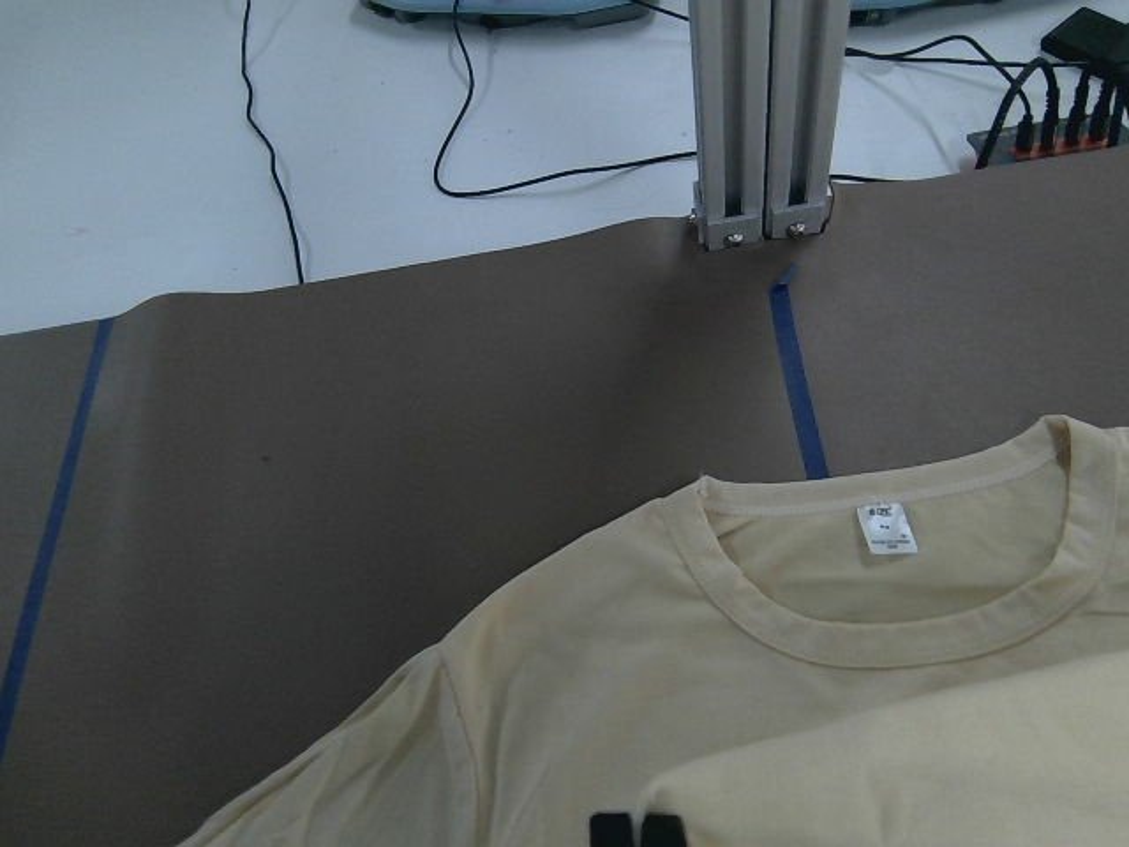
Width across the white neck label, please. Measure in mm.
20
What is the direct line distance between the white neck label at x=886, y=526 and the aluminium post at x=762, y=115? Measure in mm.
191
The white neck label — depth? Measure in mm.
354
